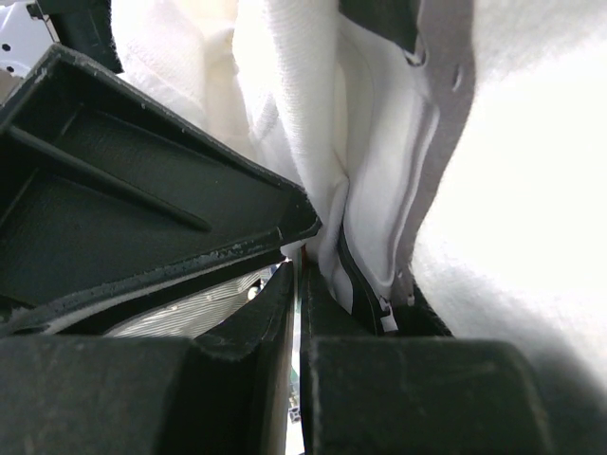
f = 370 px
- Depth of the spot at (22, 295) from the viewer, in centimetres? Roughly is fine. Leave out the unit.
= 8
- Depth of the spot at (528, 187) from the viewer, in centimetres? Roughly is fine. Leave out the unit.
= 4
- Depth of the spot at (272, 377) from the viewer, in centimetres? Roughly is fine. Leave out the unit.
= 7
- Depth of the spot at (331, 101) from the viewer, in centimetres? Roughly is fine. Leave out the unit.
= 9
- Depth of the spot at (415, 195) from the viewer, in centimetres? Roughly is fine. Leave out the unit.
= 7
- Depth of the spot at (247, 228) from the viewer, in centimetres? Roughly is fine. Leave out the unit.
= 11
